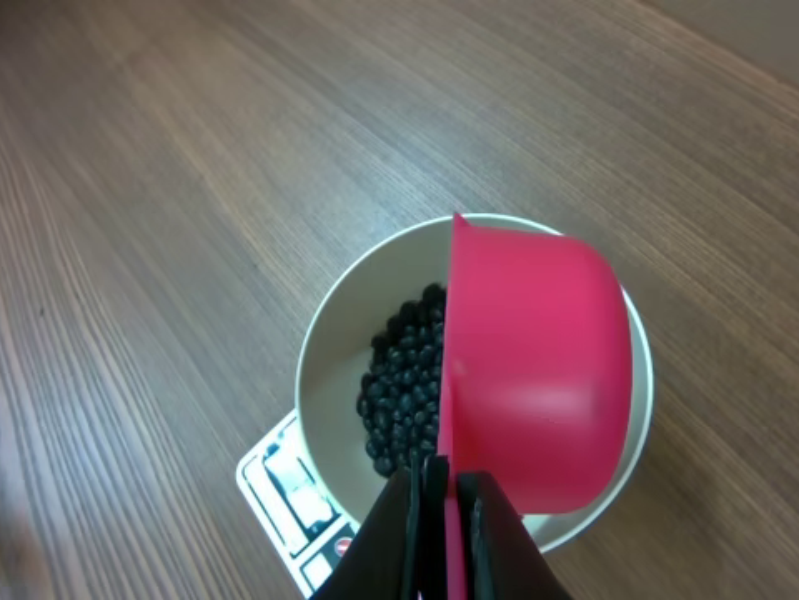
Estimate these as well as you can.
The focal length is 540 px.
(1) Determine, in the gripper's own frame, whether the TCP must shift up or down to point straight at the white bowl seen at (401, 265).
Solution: down
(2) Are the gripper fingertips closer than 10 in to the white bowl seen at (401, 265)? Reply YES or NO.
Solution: YES
